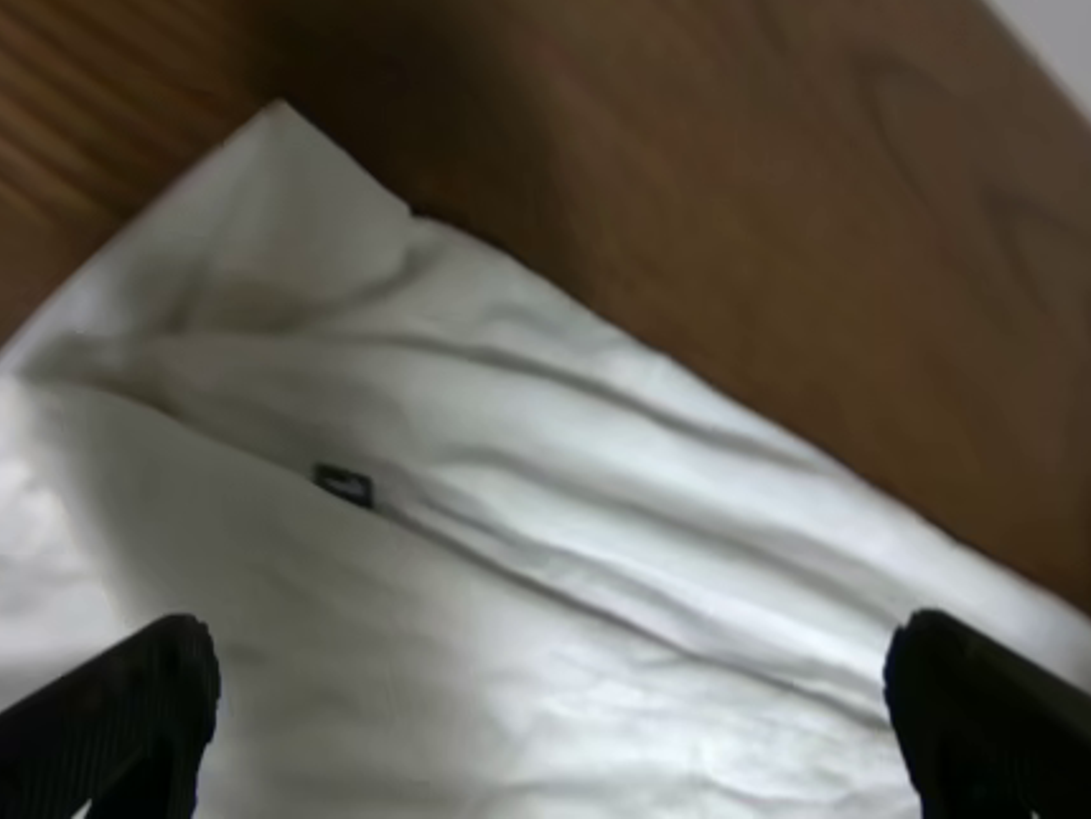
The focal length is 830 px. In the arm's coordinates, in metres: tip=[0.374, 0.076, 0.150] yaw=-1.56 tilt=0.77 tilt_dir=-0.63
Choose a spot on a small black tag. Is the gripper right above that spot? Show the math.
Small black tag: at (336, 479)
Spot straight below the gripper: (263, 547)
Error right in the picture ≈ 0.017 m
Error up in the picture ≈ 0.019 m
Picture right, in the arm's axes = (cos(yaw), sin(yaw)) = (cos(-1.56), sin(-1.56)) = (0.011, -1.000)
Picture up, in the arm's axes = (-sin(yaw), cos(yaw)) = (1.000, 0.011)
Move = error right · picture right + error up · picture up = 0.017 · (0.011, -1.000) + 0.019 · (1.000, 0.011) = (0.019, -0.017) m
Goal = tip + move = (0.374, 0.076) + (0.019, -0.017) = (0.393, 0.059) m
Distance to move = √(0.019² + (-0.017)²) = 0.025 m
Lined up (within 0.02 m)? 0.025 ≥ 0.02, so no
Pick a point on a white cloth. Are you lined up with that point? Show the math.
White cloth: at (568, 639)
Spot straight below the gripper: (263, 547)
Error right in the picture ≈ 0.098 m
Error up in the picture ≈ -0.032 m
Picture right, in the arm's axes = (cos(yaw), sin(yaw)) = (cos(-1.56), sin(-1.56)) = (0.011, -1.000)
Picture up, in the arm's axes = (-sin(yaw), cos(yaw)) = (1.000, 0.011)
Move = error right · picture right + error up · picture up = 0.098 · (0.011, -1.000) + (-0.032) · (1.000, 0.011) = (-0.031, -0.098) m
Goal = tip + move = (0.374, 0.076) + (-0.031, -0.098) = (0.343, -0.022) m
Distance to move = √((-0.031)² + (-0.098)²) = 0.103 m
Lined up (within 0.02 m)? 0.103 ≥ 0.02, so no
